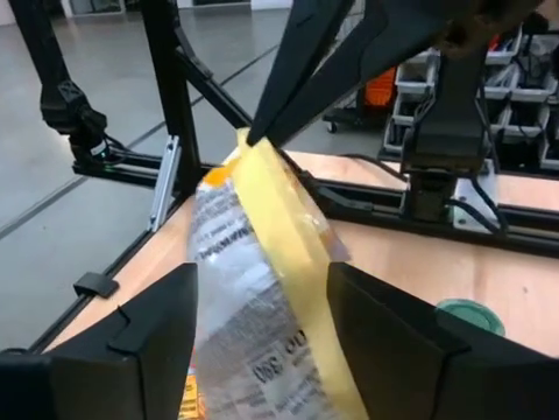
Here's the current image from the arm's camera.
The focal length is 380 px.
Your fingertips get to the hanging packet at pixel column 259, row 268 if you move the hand 0mm left, 0mm up and 4mm forward.
